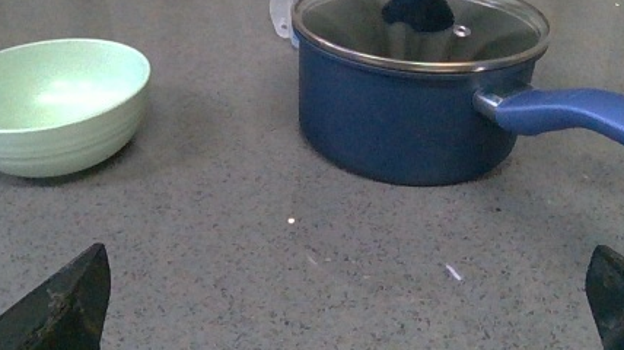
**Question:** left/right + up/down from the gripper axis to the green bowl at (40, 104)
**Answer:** left 198 mm / down 133 mm

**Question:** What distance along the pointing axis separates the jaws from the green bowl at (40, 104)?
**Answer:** 313 mm

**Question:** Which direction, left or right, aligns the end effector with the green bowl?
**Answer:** left

